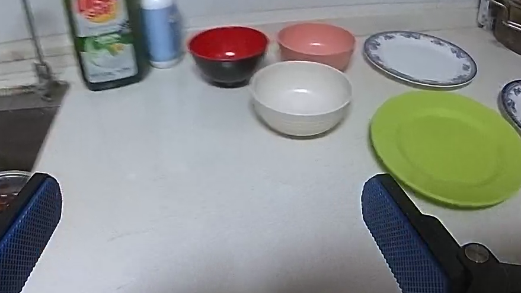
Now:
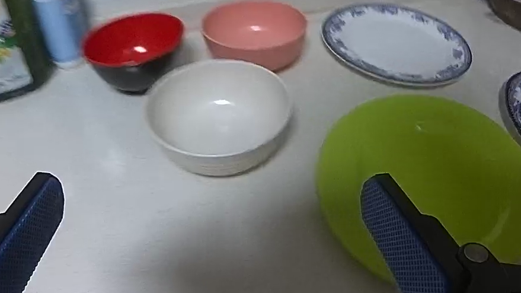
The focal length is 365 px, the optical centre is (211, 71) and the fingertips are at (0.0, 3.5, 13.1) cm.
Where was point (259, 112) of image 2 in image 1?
[329, 95]
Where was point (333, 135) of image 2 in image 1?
[379, 112]
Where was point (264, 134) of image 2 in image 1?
[333, 107]
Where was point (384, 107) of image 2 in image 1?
[413, 98]
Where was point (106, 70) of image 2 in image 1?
[206, 65]
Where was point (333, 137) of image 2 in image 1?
[379, 114]
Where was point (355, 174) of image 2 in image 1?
[394, 142]
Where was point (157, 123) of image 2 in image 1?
[256, 99]
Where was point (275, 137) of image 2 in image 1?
[340, 111]
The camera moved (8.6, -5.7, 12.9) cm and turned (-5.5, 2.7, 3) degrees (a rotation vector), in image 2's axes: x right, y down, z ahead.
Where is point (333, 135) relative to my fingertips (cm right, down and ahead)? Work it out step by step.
Same point in image 1: (379, 112)
Lens distortion: noticeable, but triangulation still works here
Without the rotation = (379, 112) rotated by (5.5, -2.7, -3) degrees = (359, 68)
Parallax in y = 68 - 135 = -67 px
Pixels from centre = 68 - 71 = -3 px
Depth = (focal length · move down - pixels from centre · move ahead) / parallax = (365 · (-5.7) - (-3) · 12.9) / (-67) = (-2080.5 - (-38.7)) / (-67) = -2041.8 / (-67) = 30.5 cm
Right of the camera ≈ 10.7 cm
Down from the camera ≈ 5.6 cm
From the fingertips = (right, down, depth) - fingertips = (10.7, 5.6, 30.5) - (0.0, 3.5, 13.1) = (10.7, 2.1, 17.4) cm
If I closed now, would that point be between the fingertips? no
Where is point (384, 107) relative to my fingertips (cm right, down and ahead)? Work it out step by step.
Same point in image 1: (413, 98)
Lens distortion: noticeable, but triangulation still works here
Without the rotation = (413, 98) rotated by (5.5, -2.7, -3) degrees = (391, 53)
Parallax in y = 53 - 107 = -54 px
Pixels from centre = 53 - 71 = -18 px
Depth = (focal length · move down - pixels from centre · move ahead) / parallax = (365 · (-5.7) - (-18) · 12.9) / (-54) = (-2080.5 - (-232.2)) / (-54) = -1848.3 / (-54) = 34.2 cm
Right of the camera ≈ 17.6 cm
Down from the camera ≈ 3.7 cm
From the fingertips = (right, down, depth) - fingertips = (17.6, 3.7, 34.2) - (0.0, 3.5, 13.1) = (17.6, 0.2, 21.1) cm
If I closed now, would that point be between the fingertips? no
